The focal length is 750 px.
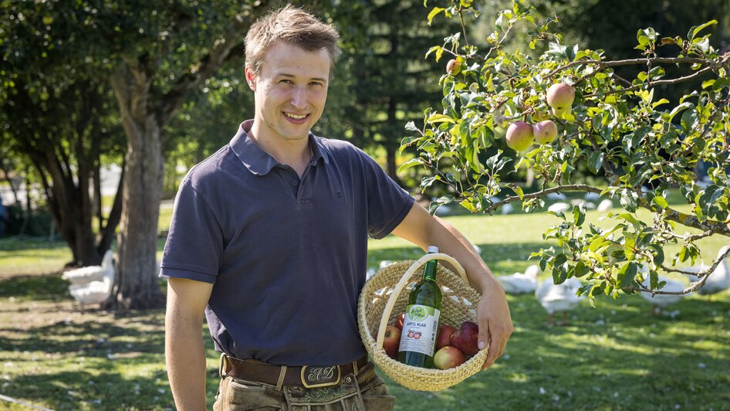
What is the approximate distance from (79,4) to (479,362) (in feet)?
21.8

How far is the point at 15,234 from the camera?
73.9 feet

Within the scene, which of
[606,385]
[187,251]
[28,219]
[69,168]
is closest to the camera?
[187,251]

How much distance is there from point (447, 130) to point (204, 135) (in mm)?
16169

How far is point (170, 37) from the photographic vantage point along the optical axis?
8.02m

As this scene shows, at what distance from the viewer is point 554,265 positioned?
8.33 ft

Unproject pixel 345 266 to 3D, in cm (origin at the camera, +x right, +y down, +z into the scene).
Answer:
(-7, 20, 246)

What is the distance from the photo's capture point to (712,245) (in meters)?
12.4

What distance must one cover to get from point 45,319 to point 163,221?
45.2ft

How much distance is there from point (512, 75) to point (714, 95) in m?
0.73

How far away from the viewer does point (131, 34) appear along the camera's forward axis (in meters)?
7.45

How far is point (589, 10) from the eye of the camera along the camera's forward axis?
85.7 feet

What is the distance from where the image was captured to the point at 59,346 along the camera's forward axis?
8219 mm

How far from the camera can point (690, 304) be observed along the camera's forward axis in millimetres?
9148

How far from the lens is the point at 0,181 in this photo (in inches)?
1096

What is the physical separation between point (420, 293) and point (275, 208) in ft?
2.07

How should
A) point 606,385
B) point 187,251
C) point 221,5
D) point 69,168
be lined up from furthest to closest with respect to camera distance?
point 69,168
point 221,5
point 606,385
point 187,251

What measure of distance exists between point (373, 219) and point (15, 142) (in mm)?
12713

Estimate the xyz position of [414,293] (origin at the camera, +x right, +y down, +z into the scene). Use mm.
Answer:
(176, 313, 2637)

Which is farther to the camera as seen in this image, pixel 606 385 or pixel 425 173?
pixel 425 173

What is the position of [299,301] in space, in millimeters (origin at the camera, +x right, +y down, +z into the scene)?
(-204, 300, 2326)

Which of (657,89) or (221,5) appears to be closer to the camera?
(221,5)

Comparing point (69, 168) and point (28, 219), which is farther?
point (28, 219)
